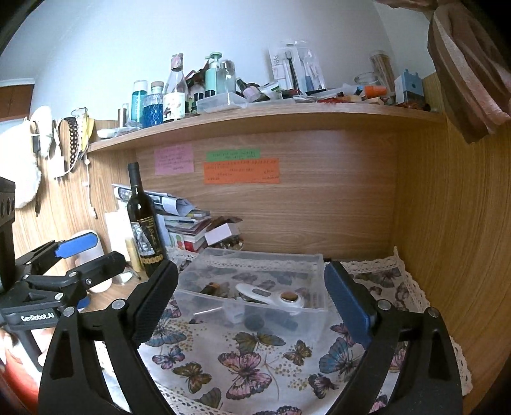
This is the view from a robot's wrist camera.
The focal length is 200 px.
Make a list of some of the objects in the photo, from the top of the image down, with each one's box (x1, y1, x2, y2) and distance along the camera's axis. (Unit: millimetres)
- blue liquid bottle: [131, 80, 148, 123], 383 mm
- pink paper note: [154, 143, 194, 176], 533 mm
- green paper note: [206, 148, 260, 162], 488 mm
- orange paper note: [204, 158, 280, 184], 484 mm
- dark wine bottle: [127, 162, 164, 277], 392 mm
- book: [187, 209, 211, 218], 518 mm
- small white box: [205, 223, 240, 246], 481 mm
- book: [169, 232, 207, 252], 473 mm
- white handheld device: [235, 283, 305, 308], 305 mm

